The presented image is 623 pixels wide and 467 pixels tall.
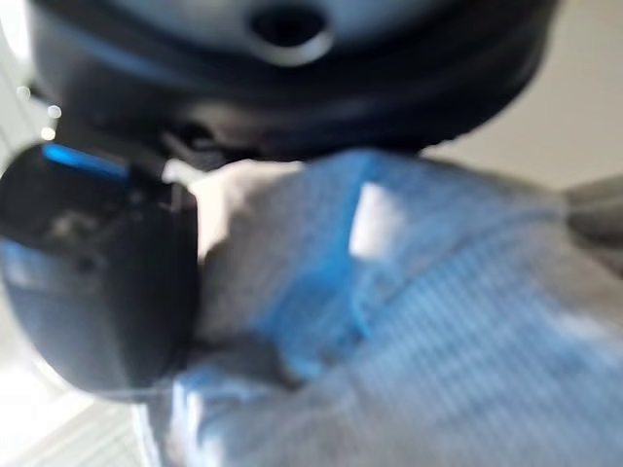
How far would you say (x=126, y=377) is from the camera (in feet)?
0.211

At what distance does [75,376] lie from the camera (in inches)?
2.50

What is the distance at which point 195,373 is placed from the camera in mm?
67

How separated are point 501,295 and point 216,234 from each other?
6.6 centimetres

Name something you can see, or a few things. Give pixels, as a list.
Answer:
- cloth (389, 292)

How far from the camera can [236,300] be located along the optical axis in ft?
0.225

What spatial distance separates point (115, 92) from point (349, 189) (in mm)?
49

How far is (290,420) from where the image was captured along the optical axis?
0.060 m

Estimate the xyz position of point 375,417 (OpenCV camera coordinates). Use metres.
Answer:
(0.013, 0.034, 0.058)

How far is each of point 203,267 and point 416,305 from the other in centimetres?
5.1

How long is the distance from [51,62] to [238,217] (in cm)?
4.3

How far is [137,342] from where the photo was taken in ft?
0.201

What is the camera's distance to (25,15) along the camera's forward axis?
43 millimetres

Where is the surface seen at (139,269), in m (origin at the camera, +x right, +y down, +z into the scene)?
(-0.032, 0.005, 0.055)

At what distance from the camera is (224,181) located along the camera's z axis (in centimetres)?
7.9
